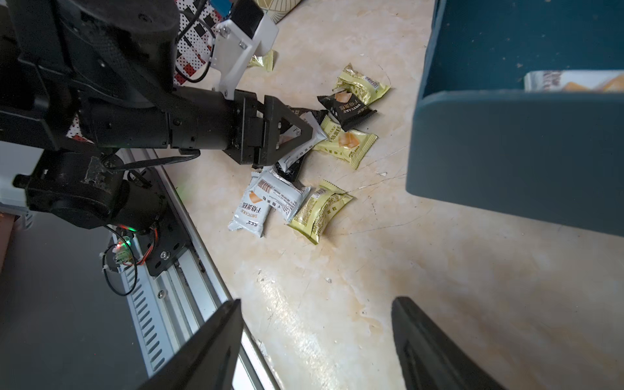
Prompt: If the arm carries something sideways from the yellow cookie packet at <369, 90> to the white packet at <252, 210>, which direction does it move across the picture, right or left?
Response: Left

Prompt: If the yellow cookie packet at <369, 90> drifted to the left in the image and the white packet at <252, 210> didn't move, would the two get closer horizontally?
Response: Yes

